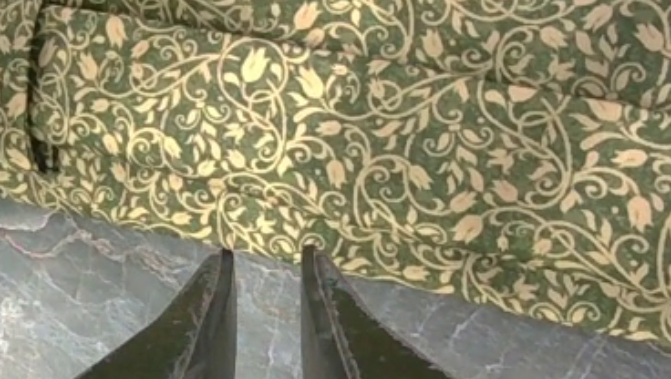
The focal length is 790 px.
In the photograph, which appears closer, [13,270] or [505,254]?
[505,254]

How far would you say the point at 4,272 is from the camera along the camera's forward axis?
22.5cm

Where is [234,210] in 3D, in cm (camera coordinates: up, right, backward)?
(-0.5, -2.4, -18.6)

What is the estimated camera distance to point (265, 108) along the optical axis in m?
0.17

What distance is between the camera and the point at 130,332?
20.9cm

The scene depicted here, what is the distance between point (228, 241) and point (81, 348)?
2.44 inches

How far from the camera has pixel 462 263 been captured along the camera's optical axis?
164mm

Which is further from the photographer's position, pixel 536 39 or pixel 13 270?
pixel 13 270

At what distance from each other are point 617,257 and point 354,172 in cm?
5.3

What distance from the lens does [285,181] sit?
172mm

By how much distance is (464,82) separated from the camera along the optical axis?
0.508 ft

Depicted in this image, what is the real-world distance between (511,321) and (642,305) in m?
0.03

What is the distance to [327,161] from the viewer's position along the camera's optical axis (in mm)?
167

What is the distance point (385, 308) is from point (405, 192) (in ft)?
0.10

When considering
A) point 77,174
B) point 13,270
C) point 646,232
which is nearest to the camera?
point 646,232

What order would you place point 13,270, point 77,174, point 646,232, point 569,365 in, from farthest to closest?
point 13,270 > point 77,174 > point 569,365 > point 646,232

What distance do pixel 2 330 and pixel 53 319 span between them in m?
0.02

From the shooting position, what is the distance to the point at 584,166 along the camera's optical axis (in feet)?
0.48

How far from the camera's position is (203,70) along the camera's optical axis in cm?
17.7

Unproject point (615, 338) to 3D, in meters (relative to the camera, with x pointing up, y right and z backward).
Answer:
(-0.030, 0.055, -0.161)

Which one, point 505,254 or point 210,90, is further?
point 210,90

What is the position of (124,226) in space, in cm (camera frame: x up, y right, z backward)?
(-1.0, -5.6, -20.6)
